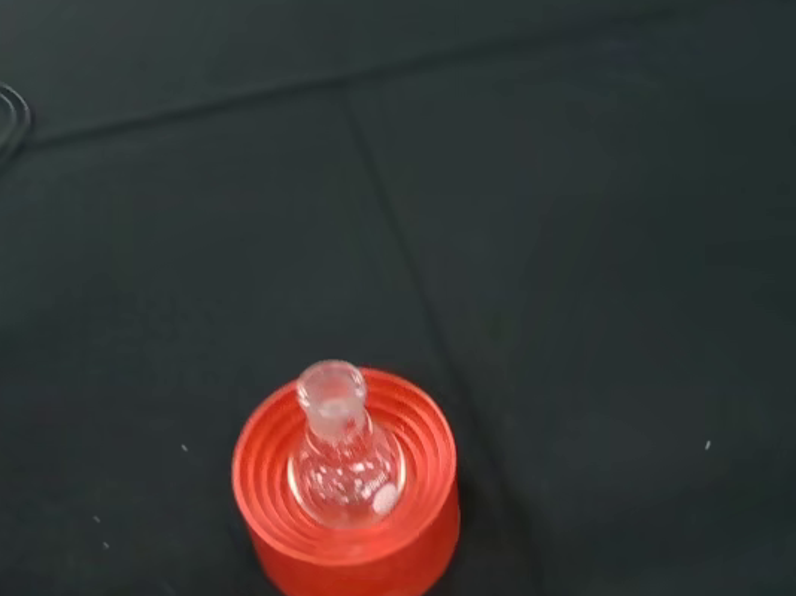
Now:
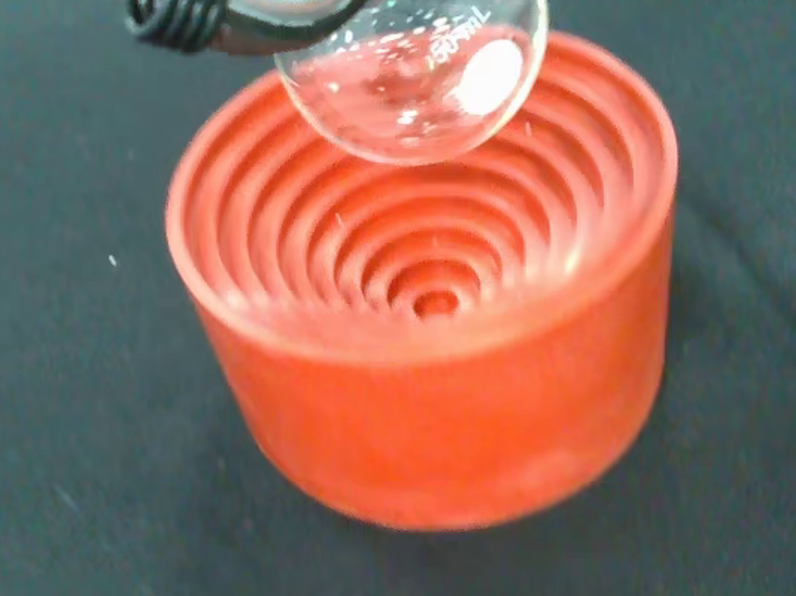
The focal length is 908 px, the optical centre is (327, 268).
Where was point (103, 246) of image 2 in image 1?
[178, 435]
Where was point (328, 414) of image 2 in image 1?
[300, 575]
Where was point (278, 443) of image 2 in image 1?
[275, 575]
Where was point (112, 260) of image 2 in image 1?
[183, 445]
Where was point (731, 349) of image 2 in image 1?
[487, 536]
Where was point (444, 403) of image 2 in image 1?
[349, 577]
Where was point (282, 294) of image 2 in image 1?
[282, 509]
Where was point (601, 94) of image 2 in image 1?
[432, 423]
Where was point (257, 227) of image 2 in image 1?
[271, 470]
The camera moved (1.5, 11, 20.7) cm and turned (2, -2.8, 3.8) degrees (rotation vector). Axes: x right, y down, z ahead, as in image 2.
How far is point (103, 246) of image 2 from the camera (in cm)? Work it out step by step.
In image 1: (178, 435)
Lens distortion: small
Without the rotation = (178, 435) rotated by (-2, 2.8, -3.8) degrees = (235, 475)
Shift in y = 475 - 246 = 229 px
Pixels from centre = 475 - 268 = 207 px
Depth = (focal length * move down - pixels from centre * move ahead) / shift = (908 * 11 - 207 * 20.7) / 229 = (9988 - 4284.9) / 229 = 5703.1 / 229 = 24.9 cm
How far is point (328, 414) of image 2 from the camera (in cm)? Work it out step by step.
In image 1: (300, 575)
Lens distortion: small
Without the rotation = (300, 575) rotated by (-2, 2.8, -3.8) degrees = (366, 610)
Shift in y = 610 - 414 = 196 px
Pixels from centre = 610 - 268 = 342 px
Depth = (focal length * move down - pixels from centre * move ahead) / shift = (908 * 11 - 342 * 20.7) / 196 = (9988 - 7079.4) / 196 = 2908.6 / 196 = 14.8 cm
